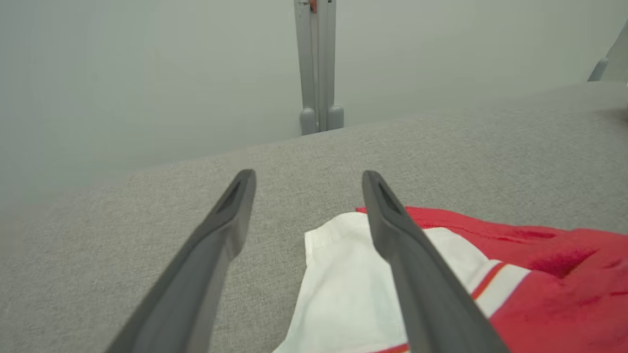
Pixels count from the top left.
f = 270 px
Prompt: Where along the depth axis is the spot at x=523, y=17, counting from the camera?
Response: 615 millimetres

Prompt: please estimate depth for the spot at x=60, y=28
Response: 406 millimetres

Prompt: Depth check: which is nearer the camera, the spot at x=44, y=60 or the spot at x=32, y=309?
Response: the spot at x=32, y=309

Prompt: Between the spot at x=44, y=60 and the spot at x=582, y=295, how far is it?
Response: 738 millimetres

